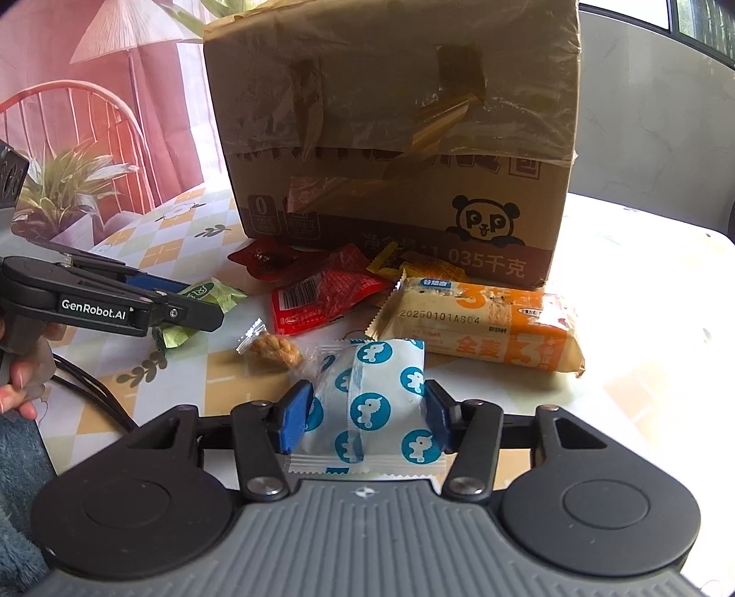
what depth is the yellow wrapper near <414, 267> at
235 millimetres

In the actual world, the spot at pixel <530, 233> is how far from the spot at pixel <219, 255>?
287 millimetres

Estimate the camera's range to the brown snack near <271, 352>.
199 millimetres

Quick one: depth of the spot at pixel <530, 233>?
210 millimetres

Check whether the distance from the camera to the spot at pixel <320, 307> exceeds 530 millimetres. (yes/no)
no

What distance is the spot at pixel <298, 186> from the camera at?
226 millimetres

